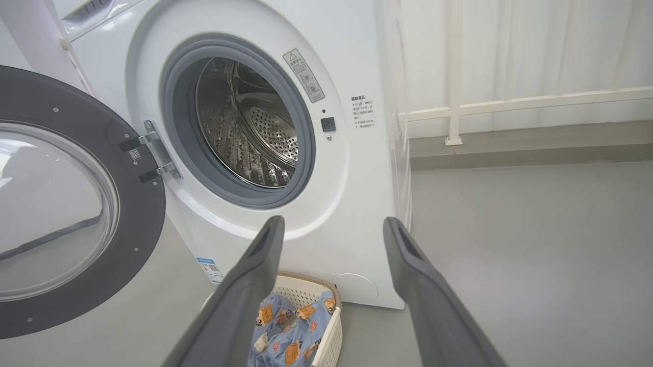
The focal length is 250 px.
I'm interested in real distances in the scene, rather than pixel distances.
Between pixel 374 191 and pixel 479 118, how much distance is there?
1177 millimetres

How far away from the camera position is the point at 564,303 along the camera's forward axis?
0.540 meters

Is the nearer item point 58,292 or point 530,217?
point 58,292

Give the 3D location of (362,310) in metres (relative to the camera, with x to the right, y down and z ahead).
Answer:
(0.094, 0.277, 0.645)

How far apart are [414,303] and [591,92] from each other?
1492mm

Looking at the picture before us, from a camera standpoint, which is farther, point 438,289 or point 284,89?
point 284,89

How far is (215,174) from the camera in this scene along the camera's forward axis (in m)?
0.607

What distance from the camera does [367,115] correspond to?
1.225 feet

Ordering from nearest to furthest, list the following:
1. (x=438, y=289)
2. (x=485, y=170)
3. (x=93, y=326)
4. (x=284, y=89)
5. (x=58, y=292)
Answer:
1. (x=438, y=289)
2. (x=284, y=89)
3. (x=58, y=292)
4. (x=93, y=326)
5. (x=485, y=170)

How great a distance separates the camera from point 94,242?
1.619 ft

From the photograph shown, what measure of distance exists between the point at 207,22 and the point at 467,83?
1.176 metres

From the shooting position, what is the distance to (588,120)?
3.657 feet

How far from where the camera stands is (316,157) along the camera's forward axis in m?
0.462

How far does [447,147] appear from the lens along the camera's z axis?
1239 mm

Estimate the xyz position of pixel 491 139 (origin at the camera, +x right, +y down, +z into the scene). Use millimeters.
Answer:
(805, -308, 1205)

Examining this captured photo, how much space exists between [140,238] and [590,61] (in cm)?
166.1

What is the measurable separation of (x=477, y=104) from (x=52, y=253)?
1.507 m

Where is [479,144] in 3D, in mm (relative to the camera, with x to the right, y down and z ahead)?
(732, -280, 1184)

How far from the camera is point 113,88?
0.502 metres

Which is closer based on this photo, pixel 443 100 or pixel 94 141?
pixel 94 141

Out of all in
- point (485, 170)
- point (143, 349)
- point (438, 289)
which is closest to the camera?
point (438, 289)

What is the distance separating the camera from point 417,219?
0.920 m

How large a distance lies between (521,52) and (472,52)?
0.192m
